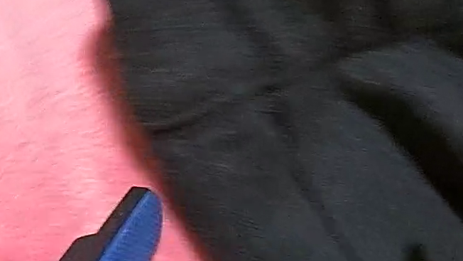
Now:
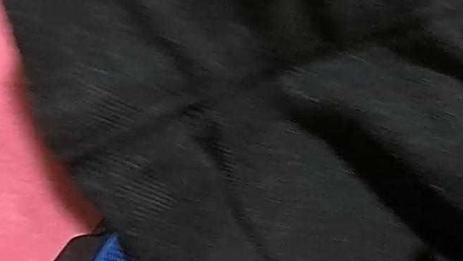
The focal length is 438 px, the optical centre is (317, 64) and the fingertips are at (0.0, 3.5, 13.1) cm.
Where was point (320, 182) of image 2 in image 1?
[374, 156]
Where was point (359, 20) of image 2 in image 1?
[414, 16]
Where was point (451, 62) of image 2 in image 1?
out of view
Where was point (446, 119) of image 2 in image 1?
out of view
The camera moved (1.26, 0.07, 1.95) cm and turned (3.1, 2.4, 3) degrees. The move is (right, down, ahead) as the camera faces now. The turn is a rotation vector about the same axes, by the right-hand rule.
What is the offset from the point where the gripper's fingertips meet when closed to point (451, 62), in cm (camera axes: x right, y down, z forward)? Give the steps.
Same point in image 1: out of view, so can't triangulate
Estimated depth: about 14.5 cm
Right of the camera: about 4.6 cm
Down from the camera: about -0.1 cm
From the fingertips = (right, down, depth) - fingertips = (4.6, -0.1, 14.5) - (0.0, 3.5, 13.1) = (4.6, -3.6, 1.4) cm
Between the fingers? no
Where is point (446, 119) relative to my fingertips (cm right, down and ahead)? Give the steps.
Same point in image 1: out of view, so can't triangulate
Estimated depth: about 13.8 cm
Right of the camera: about 4.2 cm
Down from the camera: about 1.8 cm
From the fingertips = (right, down, depth) - fingertips = (4.2, 1.8, 13.8) - (0.0, 3.5, 13.1) = (4.2, -1.7, 0.7) cm
Between the fingers? maybe
